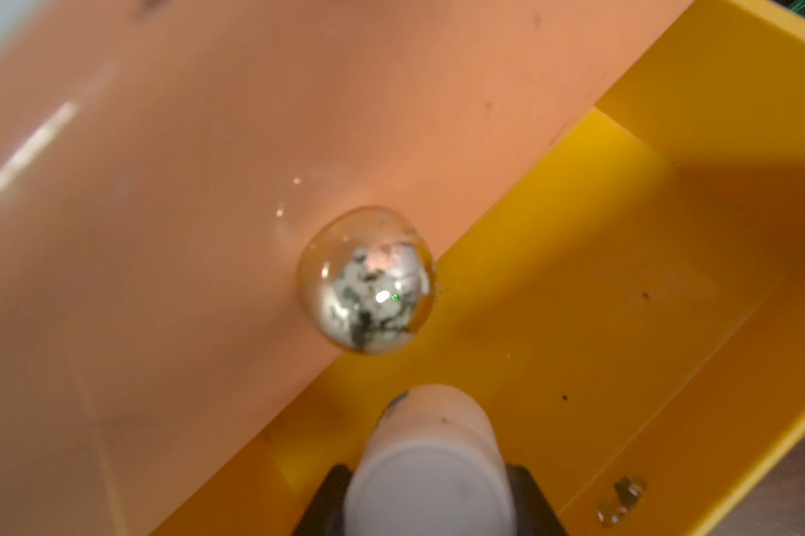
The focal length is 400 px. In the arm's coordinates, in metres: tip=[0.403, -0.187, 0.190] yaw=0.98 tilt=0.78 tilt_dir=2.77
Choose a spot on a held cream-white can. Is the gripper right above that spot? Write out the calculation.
Held cream-white can: pixel (424, 432)
Where the gripper would land: (424, 475)
Gap right in the picture ≈ 0.004 m
Gap up in the picture ≈ 0.011 m
Picture right, in the arm's axes = (cos(yaw), sin(yaw)) = (cos(0.98), sin(0.98)) = (0.557, 0.830)
Picture up, in the arm's axes = (-sin(yaw), cos(yaw)) = (-0.830, 0.557)
Move = gap right × picture right + gap up × picture up = 0.004 × (0.557, 0.830) + 0.011 × (-0.830, 0.557) = (-0.007, 0.009) m
Goal = tip + move = (0.403, -0.187) + (-0.007, 0.009) = (0.396, -0.178) m
Distance to move = √((-0.007)² + 0.009²) = 0.011 m
Lined up (within 0.02 m)? 0.011 < 0.02, so yes
